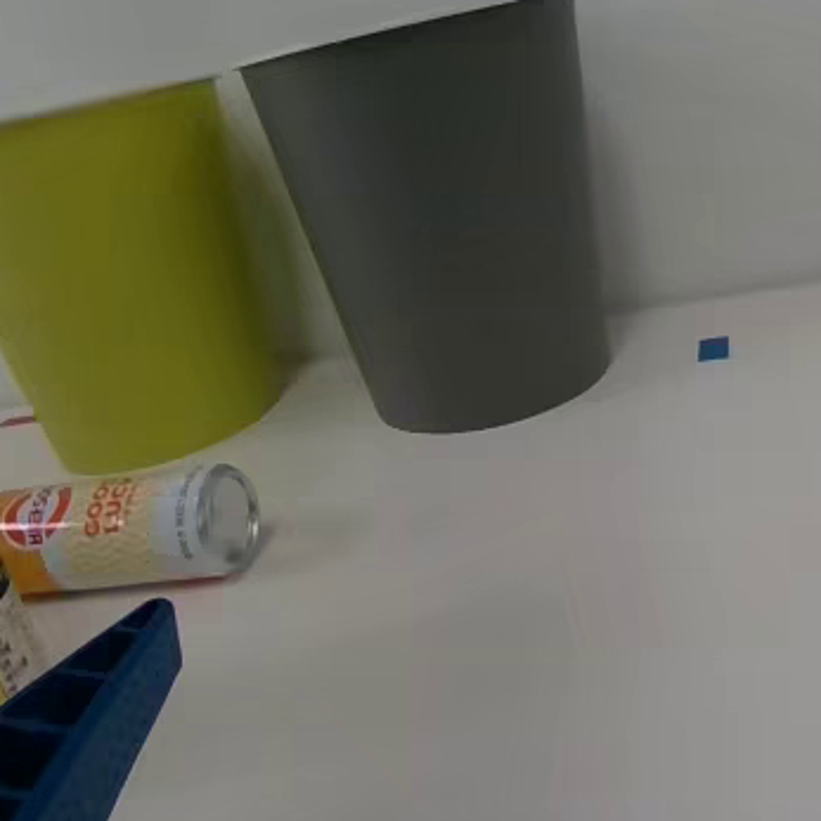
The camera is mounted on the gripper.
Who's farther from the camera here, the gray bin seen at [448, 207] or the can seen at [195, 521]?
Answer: The gray bin
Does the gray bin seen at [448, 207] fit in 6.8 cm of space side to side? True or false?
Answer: False
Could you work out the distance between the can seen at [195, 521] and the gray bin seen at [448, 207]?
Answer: 20.4 cm
